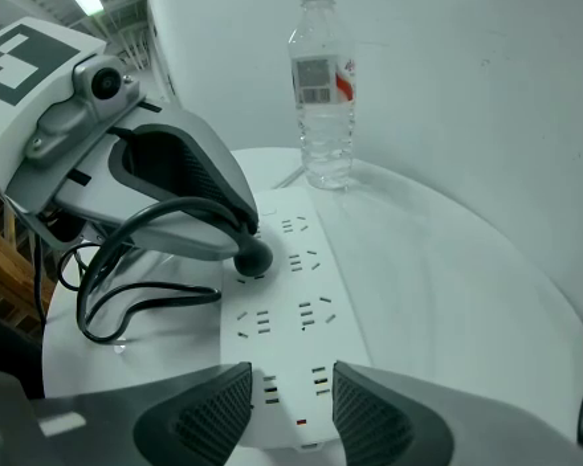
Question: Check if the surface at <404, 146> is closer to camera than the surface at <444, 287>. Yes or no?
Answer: no

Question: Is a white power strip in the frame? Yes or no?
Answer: yes

